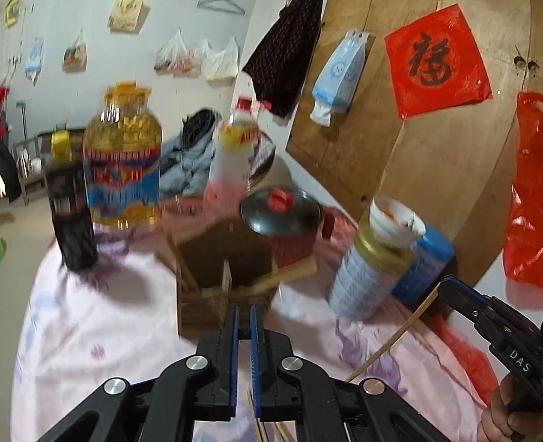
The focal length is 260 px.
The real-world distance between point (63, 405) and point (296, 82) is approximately 139.3 cm.
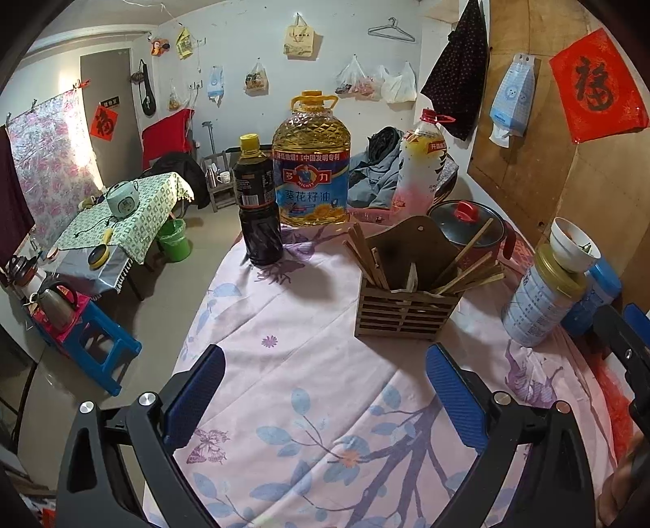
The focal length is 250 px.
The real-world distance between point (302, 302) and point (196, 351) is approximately 20.9 cm.
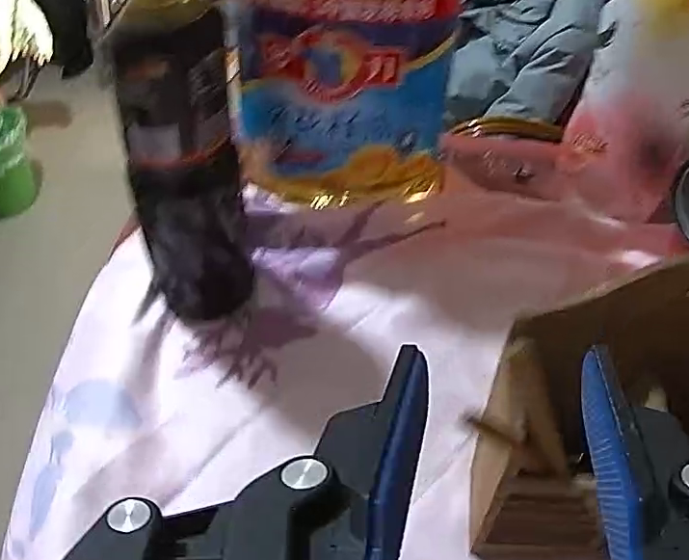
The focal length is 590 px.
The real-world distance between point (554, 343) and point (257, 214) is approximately 28.3 cm.
